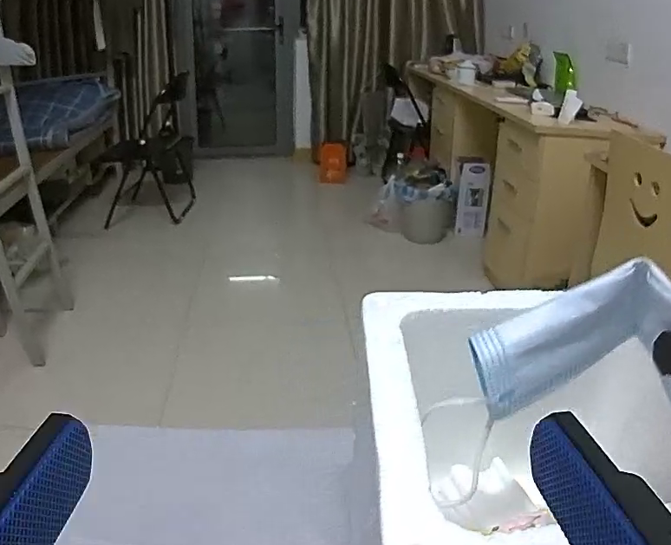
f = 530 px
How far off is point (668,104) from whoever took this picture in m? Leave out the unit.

1.63

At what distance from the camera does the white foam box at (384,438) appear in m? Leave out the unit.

0.19

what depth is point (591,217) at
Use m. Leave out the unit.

1.33

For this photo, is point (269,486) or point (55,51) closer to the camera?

point (269,486)

